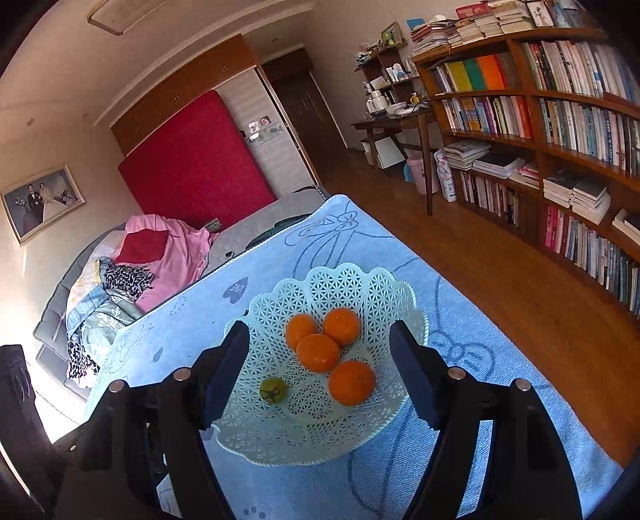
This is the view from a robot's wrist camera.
(1) The spot at pixel (336,149) vs the wooden floor near (500,272), which is nearer the lens?
Solution: The wooden floor near (500,272).
(2) What's the z-distance of the green tomato from the camera? Round it.
Solution: 21 cm.
